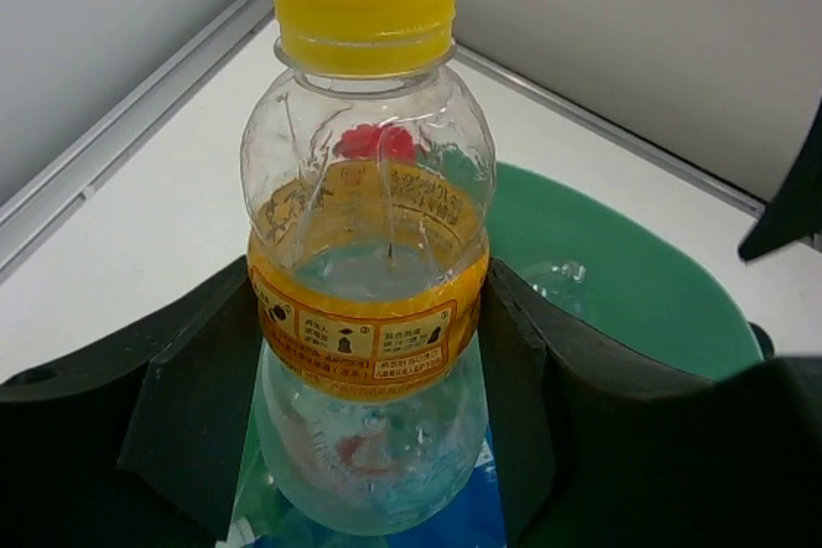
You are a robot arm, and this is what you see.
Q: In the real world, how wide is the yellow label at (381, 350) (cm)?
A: 5.1
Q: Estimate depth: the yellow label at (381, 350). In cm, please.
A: 11.5
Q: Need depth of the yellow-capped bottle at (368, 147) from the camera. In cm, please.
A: 10.5
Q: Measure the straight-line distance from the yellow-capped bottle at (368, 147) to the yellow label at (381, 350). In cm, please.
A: 4.1
